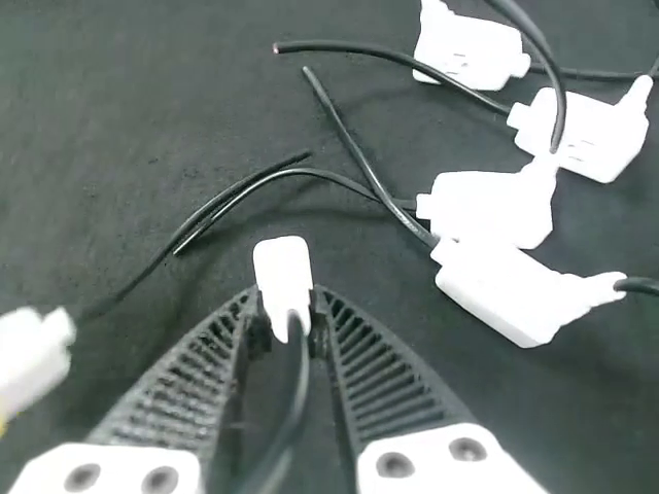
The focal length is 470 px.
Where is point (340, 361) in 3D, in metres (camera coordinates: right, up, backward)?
(0.004, -0.027, -0.102)

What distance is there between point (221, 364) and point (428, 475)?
0.047 metres

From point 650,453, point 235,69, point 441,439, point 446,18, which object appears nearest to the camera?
point 441,439

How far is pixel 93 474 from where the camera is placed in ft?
0.243

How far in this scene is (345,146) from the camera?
244 mm

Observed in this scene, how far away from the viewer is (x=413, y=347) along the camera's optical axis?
200 millimetres

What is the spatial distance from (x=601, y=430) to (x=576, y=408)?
0.012 metres

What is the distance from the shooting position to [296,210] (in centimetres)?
23.2

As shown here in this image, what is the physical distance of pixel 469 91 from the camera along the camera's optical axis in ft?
0.802

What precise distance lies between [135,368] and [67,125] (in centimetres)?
15.0

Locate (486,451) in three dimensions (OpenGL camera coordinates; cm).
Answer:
(2.7, -3.5, -7.7)

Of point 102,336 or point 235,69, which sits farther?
point 235,69

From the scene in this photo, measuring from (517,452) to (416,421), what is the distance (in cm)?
12.2

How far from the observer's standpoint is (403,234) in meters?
0.221

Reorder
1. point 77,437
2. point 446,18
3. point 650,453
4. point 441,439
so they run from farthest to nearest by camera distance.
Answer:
point 446,18 → point 77,437 → point 650,453 → point 441,439

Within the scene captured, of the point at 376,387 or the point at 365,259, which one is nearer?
the point at 376,387

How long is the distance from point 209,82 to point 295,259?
180mm

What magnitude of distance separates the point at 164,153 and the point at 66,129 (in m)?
0.064

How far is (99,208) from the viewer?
0.244m

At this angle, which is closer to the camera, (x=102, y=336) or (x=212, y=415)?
(x=212, y=415)

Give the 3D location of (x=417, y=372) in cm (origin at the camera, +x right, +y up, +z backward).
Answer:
(1.9, -2.7, -9.6)

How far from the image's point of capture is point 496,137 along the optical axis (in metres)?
0.237

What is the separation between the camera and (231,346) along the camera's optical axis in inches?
4.18
